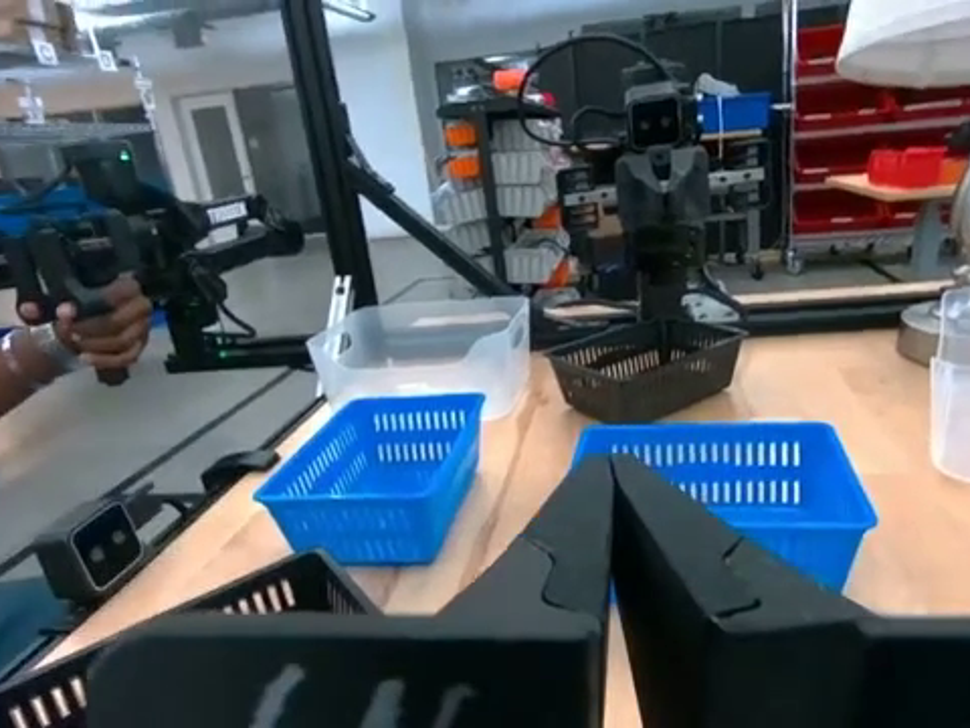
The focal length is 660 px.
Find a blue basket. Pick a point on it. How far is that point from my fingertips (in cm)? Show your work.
Where the fingertips would meet: pixel (605, 479), depth: about 10.9 cm
Blue basket: pixel (334, 512), depth: about 37.1 cm
Forward = object depth - fingertip depth = 37.1 - 10.9 = 26.2 cm
Right of the fingertips: about -12.8 cm
Down from the fingertips: about 6.4 cm
Total distance = sqrt(forward^2 + right^2 + down^2) = sqrt(26.2^2 + (-12.8)^2 + 6.4^2) = 29.9 cm
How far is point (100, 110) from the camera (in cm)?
323.2
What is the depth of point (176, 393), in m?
3.376
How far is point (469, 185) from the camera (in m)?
2.591
